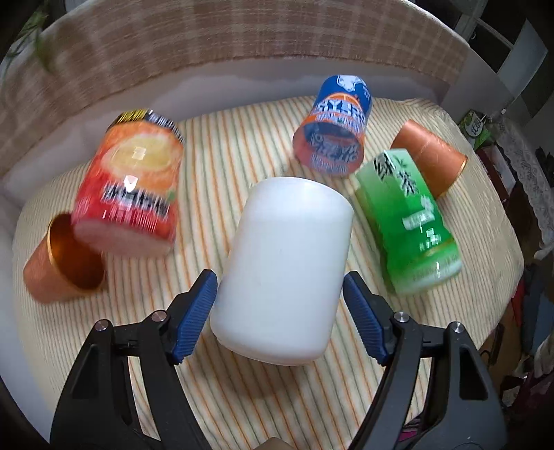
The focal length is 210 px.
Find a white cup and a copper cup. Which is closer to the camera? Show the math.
White cup: pixel (274, 311), depth ~ 9.1 cm
Copper cup: pixel (439, 163), depth ~ 17.4 cm
Compare the depths: 9.1 < 17.4
Answer: white cup
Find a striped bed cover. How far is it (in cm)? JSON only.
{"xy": [295, 399], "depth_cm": 12.4}
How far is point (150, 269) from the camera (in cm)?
15.3
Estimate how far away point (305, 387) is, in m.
0.129
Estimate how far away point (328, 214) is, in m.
0.109
